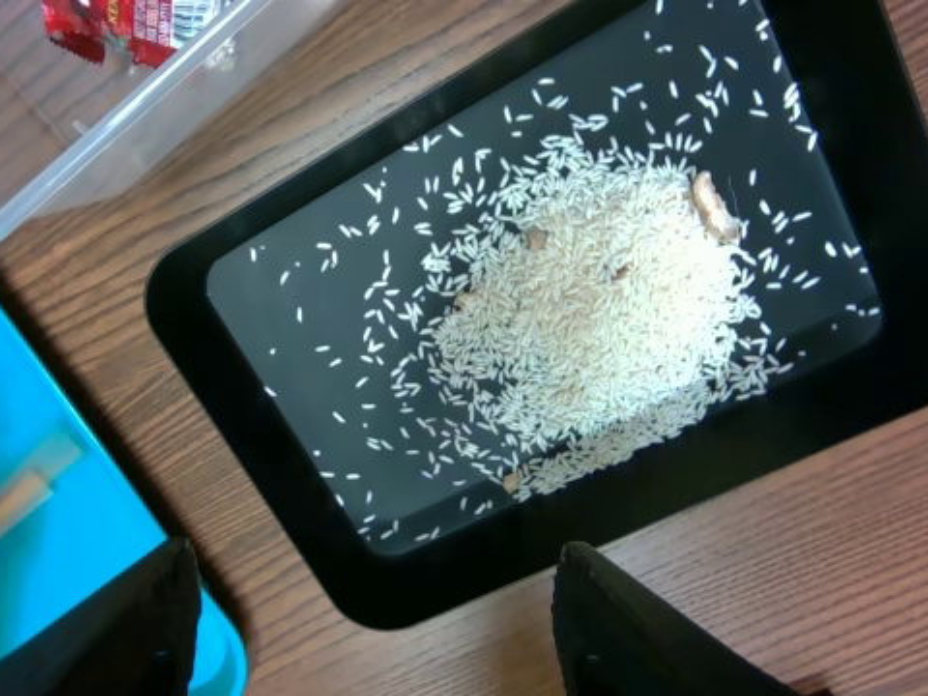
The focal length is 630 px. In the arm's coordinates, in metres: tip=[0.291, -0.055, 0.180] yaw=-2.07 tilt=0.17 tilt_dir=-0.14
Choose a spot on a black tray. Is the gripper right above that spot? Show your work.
Black tray: pixel (901, 366)
Where the gripper would land: (400, 310)
Error right in the picture ≈ 0.205 m
Error up in the picture ≈ -0.016 m
Picture right, in the arm's axes = (cos(yaw), sin(yaw)) = (cos(-2.07), sin(-2.07)) = (-0.479, -0.878)
Picture up, in the arm's axes = (-sin(yaw), cos(yaw)) = (0.878, -0.479)
Move = error right * picture right + error up * picture up = 0.205 * (-0.479, -0.878) + (-0.016) * (0.878, -0.479) = (-0.112, -0.172) m
Target = tip + move = (0.291, -0.055) + (-0.112, -0.172) = (0.179, -0.227) m
Length of the move = sqrt((-0.112)^2 + (-0.172)^2) = 0.205 m
Lined up (within 0.02 m)? 0.205 >= 0.02, so no
